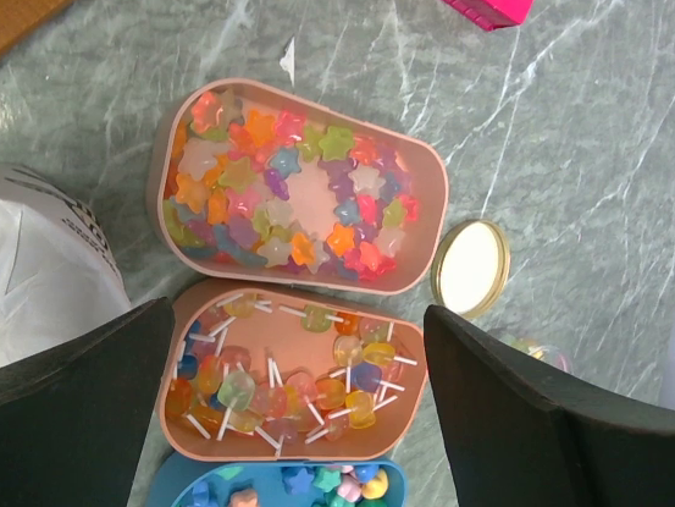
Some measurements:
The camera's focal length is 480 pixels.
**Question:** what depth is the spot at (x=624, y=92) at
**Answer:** 502 mm

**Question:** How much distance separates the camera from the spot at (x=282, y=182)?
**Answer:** 291 mm

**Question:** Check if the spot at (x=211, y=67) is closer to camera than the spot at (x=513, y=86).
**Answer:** Yes

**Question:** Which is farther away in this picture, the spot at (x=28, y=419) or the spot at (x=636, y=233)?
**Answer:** The spot at (x=636, y=233)

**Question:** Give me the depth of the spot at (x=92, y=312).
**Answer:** 153 mm

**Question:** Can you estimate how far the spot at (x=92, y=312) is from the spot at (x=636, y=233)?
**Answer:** 602 mm

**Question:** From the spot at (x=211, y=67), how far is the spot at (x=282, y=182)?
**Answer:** 76 mm

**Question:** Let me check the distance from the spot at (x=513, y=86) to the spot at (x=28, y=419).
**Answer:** 422 mm

